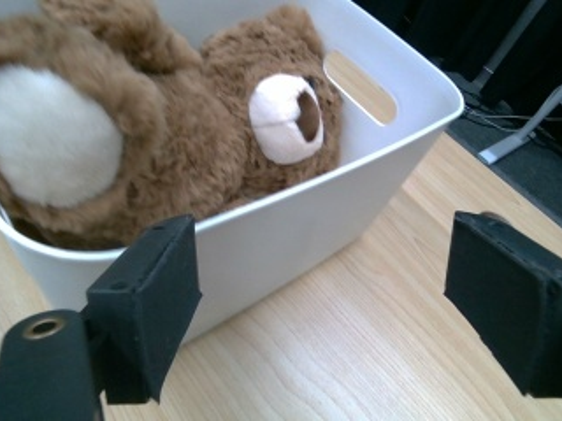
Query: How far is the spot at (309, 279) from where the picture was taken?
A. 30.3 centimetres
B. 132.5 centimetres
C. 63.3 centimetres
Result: A
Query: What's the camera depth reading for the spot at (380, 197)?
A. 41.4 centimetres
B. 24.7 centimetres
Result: B
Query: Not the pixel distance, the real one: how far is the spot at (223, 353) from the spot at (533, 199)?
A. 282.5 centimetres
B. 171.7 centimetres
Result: B
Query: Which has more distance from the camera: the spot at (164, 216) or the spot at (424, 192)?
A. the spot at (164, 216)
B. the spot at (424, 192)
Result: B
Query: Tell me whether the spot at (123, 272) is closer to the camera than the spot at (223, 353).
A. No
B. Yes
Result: B
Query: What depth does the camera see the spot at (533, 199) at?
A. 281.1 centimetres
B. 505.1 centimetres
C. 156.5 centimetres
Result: C
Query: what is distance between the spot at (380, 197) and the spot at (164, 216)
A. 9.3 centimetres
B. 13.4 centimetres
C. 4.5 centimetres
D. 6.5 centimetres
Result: B
